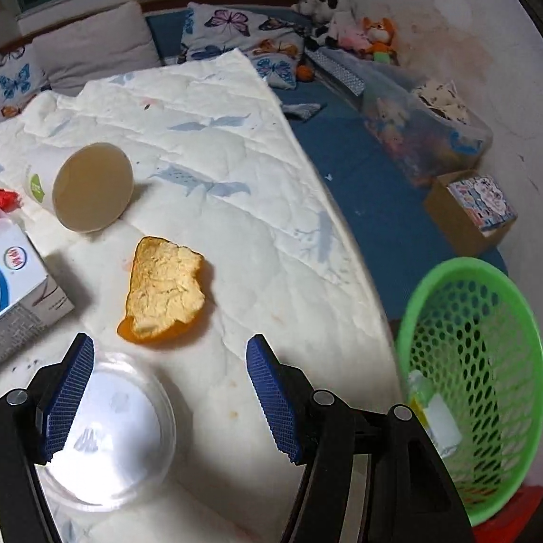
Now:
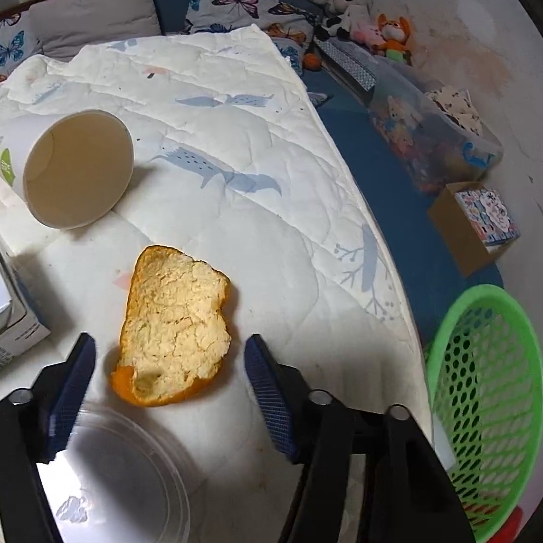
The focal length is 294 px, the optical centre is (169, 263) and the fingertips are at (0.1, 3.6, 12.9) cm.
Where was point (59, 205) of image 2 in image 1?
[78, 216]
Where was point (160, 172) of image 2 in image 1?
[155, 186]
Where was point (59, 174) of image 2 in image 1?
[77, 191]
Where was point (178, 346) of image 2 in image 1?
[169, 308]
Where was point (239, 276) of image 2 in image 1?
[214, 257]
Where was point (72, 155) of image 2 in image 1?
[87, 177]
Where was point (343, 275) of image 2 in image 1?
[301, 251]
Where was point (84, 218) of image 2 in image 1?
[98, 224]
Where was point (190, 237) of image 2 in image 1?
[178, 232]
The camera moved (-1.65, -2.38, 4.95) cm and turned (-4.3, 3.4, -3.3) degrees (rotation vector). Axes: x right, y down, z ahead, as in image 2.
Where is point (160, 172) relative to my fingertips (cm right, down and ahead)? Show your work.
In image 1: (155, 186)
Lens distortion: small
Corrected for the turn = (155, 186) rotated by (4.3, -3.4, 3.3) degrees = (142, 160)
Disparity in x = 142 - 160 = -18 px
Pixels from centre = 142 - 169 = -27 px
Depth = (focal length * move right - pixels from centre * move ahead) / disparity = (294 * (-1.65) - (-27) * 4.95) / (-18) = (-485.1 - (-133.65)) / (-18) = -351.45 / (-18) = 19.5 cm
Right of the camera ≈ -0.6 cm
Down from the camera ≈ -6.3 cm
Offset = (right, down, depth) - fingertips = (-0.6, -6.3, 19.5) - (0.1, 3.6, 12.9) = (-0.7, -9.9, 6.6) cm
Is that point where the fingertips would close? no
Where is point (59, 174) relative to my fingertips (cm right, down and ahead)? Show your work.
In image 1: (77, 191)
Lens distortion: too large to triangulate
Depth by eye ≈ 13.7 cm
Right of the camera ≈ -5.6 cm
Down from the camera ≈ -4.6 cm
Offset = (right, down, depth) - fingertips = (-5.6, -4.6, 13.7) - (0.1, 3.6, 12.9) = (-5.7, -8.2, 0.8) cm
Is that point where the fingertips would close? no
